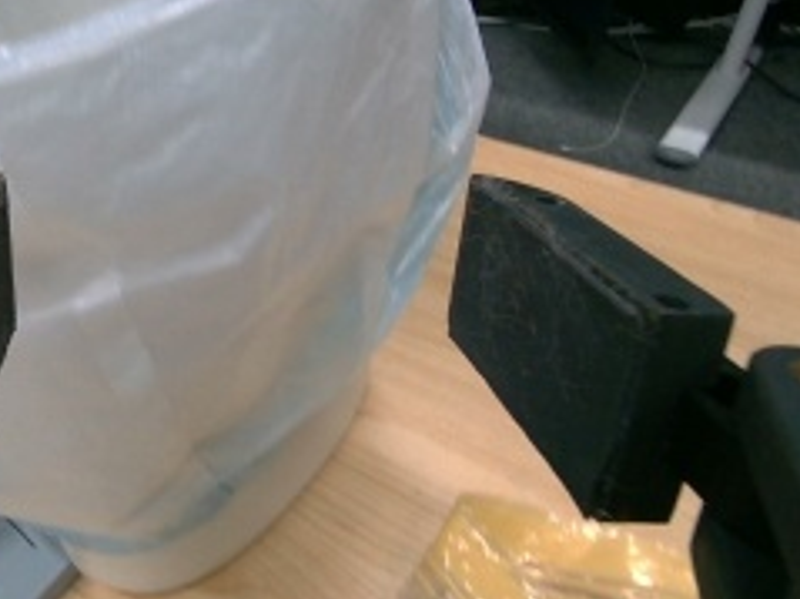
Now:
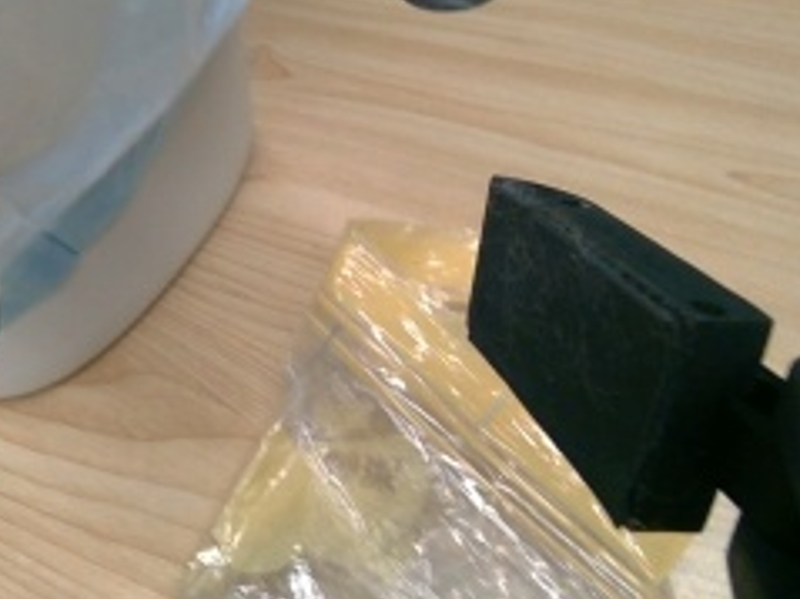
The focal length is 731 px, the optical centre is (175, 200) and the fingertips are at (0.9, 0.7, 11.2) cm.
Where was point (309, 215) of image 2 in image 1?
[412, 460]
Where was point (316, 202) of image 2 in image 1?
[418, 447]
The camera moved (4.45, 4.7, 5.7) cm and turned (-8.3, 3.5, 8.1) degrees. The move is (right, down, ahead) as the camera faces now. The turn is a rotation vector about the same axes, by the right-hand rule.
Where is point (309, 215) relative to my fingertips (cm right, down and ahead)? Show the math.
Same point in image 1: (412, 460)
Lens distortion: small
Without the rotation = (412, 460) rotated by (8.3, -3.5, -8.1) degrees = (381, 312)
Parallax in y = 312 − 215 = 97 px
Pixels from centre = 312 − 200 = 112 px
Depth = (focal length × move down − pixels from centre × move ahead) ÷ parallax = (731 × 4.7 − 112 × 5.7) ÷ 97 = (3435.7 − 638.4) ÷ 97 = 2797.3 ÷ 97 = 28.8 cm
Right of the camera = (x − centre x) × depth ÷ focal length = (309 − 175) × 28.8 ÷ 731 = 5.3 cm
Down from the camera = (y − centre y) × depth ÷ focal length = (215 − 200) × 28.8 ÷ 731 = 0.6 cm
From the fingertips = (right, down, depth) − fingertips = (5.3, 0.6, 28.8) − (0.9, 0.7, 11.2) = (4.4, -0.1, 17.6) cm
Between the fingers? no
